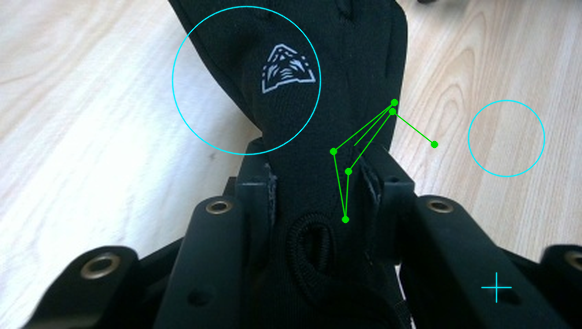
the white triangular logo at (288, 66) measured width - 16 millimetres
